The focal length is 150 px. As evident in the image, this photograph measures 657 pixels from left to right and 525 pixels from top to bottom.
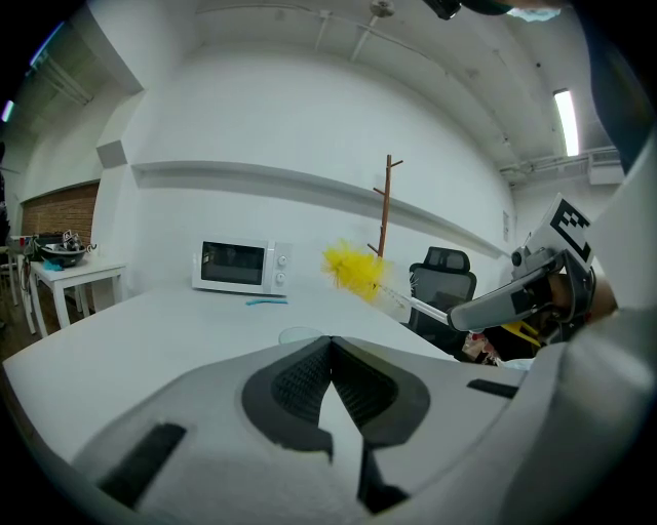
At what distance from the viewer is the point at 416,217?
1.298 m

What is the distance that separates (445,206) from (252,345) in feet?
5.806

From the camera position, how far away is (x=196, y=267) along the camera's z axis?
0.528 meters

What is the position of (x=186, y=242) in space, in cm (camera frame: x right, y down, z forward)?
(-97.3, -13.1, 83.7)

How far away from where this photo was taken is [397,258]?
4.130 feet

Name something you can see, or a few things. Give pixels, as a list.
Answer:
- cup [300, 336]

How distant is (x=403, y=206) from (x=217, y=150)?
56.38 inches

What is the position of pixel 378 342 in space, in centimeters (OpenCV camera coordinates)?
(13.9, 23.0, 39.6)

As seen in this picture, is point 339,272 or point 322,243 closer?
point 339,272

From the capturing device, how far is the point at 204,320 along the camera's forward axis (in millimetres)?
356

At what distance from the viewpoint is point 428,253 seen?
0.983 m

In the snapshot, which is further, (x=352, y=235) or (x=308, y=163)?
(x=352, y=235)

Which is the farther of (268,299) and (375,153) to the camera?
(375,153)

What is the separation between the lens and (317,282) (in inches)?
42.84

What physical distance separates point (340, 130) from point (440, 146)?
3.850 feet

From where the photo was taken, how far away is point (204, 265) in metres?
0.540

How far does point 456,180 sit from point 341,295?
175.6cm

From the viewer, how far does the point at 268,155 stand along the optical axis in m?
0.826
